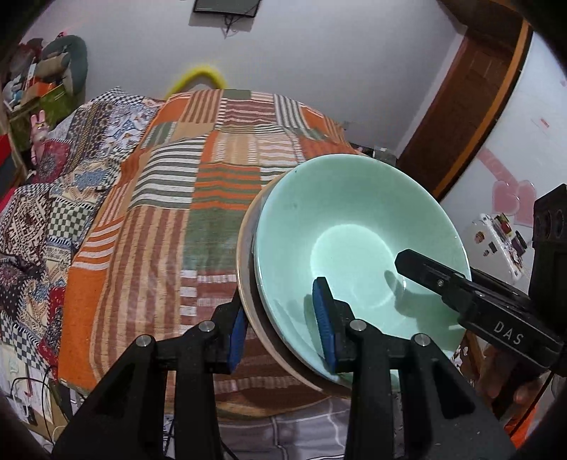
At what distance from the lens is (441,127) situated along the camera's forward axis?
1.571 m

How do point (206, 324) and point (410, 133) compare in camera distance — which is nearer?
point (206, 324)

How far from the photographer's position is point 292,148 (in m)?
0.462

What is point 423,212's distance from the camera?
142mm

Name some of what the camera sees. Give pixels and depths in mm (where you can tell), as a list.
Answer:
- wooden door (471, 105)
- mint green bowl (354, 230): 156 mm

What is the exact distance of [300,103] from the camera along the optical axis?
783 mm

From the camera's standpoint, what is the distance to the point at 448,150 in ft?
5.066

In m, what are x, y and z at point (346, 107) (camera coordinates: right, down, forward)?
(0.549, -1.068, 1.655)

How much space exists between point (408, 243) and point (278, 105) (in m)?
0.755

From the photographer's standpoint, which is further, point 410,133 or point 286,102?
point 410,133

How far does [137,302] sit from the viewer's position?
206 millimetres

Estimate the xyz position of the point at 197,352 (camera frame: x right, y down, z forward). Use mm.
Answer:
(-29, 41, 60)

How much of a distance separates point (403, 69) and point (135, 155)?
7.125ft

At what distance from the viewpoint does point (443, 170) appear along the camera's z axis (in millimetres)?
1634

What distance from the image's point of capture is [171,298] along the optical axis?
0.229 metres

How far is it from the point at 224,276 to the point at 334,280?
16.9cm

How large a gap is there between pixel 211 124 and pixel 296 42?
3.762 ft

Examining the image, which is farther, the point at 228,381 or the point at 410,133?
the point at 410,133
